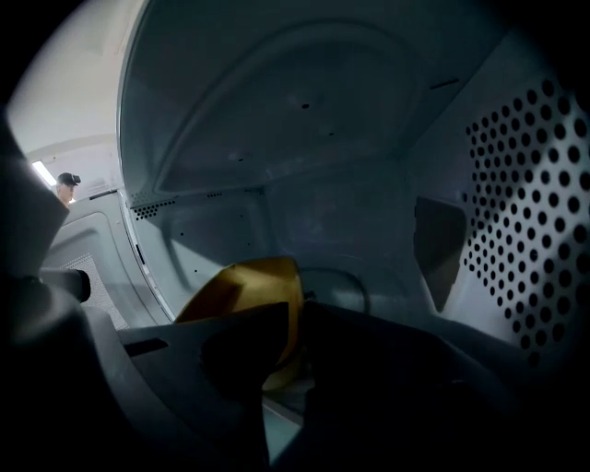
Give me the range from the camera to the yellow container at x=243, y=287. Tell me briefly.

Maybe 19.2 centimetres.

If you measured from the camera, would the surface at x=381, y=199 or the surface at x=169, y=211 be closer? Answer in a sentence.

The surface at x=169, y=211 is closer.

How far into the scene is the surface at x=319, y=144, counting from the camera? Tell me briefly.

Roughly 16.3 centimetres.

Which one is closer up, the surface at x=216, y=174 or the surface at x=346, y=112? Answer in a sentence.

The nearer one is the surface at x=346, y=112.

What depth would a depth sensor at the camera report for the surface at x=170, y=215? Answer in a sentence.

The camera is 15.8 centimetres from the surface at x=170, y=215.

